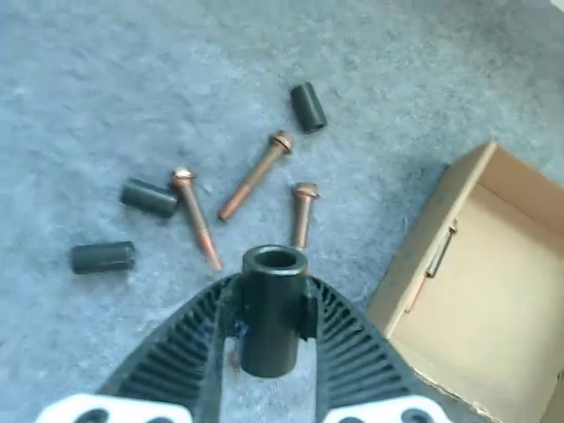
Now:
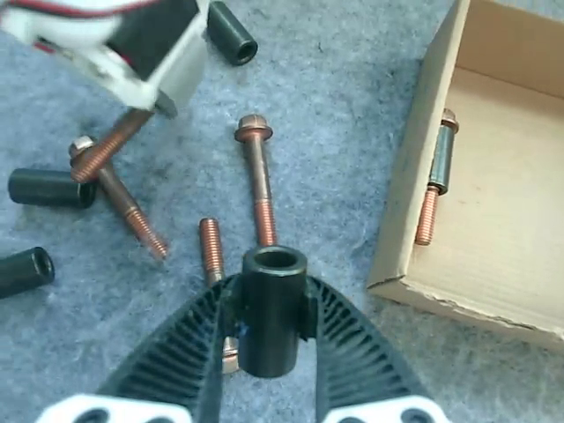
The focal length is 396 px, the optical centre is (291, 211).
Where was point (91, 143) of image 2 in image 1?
[187, 173]
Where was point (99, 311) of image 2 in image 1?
[161, 298]
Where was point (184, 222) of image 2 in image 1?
[237, 248]
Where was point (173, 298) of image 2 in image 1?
hidden
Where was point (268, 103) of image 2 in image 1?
[321, 170]
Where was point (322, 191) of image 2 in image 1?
[343, 250]
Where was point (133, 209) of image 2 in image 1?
[204, 230]
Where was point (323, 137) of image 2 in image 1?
[355, 208]
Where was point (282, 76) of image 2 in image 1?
[338, 150]
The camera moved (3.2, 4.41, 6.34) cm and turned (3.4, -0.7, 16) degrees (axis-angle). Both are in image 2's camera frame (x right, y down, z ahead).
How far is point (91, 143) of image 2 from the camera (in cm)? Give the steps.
Match in image 1: (187, 173)
Lens distortion: small
With the camera's turn undone = (187, 173) rotated by (-3.4, 0.7, -16) degrees = (189, 226)
Parallax in x = 189 - 91 = 98 px
Pixels from centre = 189 - 291 = -102 px
Depth = (focal length × move right - pixels from centre × move ahead) / parallax = (396 × 3.2 - (-102) × 6.34) / 98 = (1267.2 - (-646.68)) / 98 = 1913.88 / 98 = 19.5 cm
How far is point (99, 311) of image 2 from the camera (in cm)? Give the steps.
Match in image 1: (161, 298)
Lens distortion: small
With the camera's turn undone = (161, 298) rotated by (-3.4, 0.7, -16) degrees = (197, 355)
Parallax in x = 197 - 99 = 98 px
Pixels from centre = 197 - 291 = -94 px
Depth = (focal length × move right - pixels from centre × move ahead) / parallax = (396 × 3.2 - (-94) × 6.34) / 98 = (1267.2 - (-595.96)) / 98 = 1863.16 / 98 = 19.0 cm
